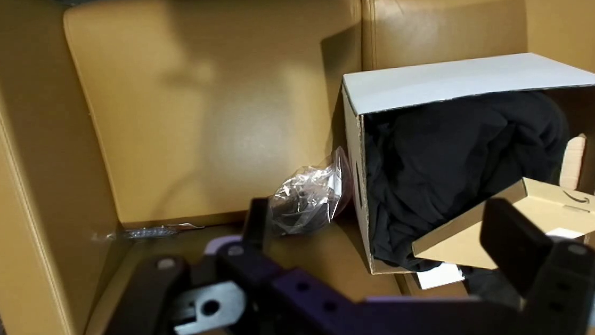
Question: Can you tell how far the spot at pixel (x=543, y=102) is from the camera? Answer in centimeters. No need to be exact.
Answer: Roughly 58 cm

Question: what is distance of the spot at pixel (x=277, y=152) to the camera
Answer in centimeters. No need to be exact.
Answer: Roughly 86 cm

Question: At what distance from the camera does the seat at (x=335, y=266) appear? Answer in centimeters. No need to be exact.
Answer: Roughly 77 cm

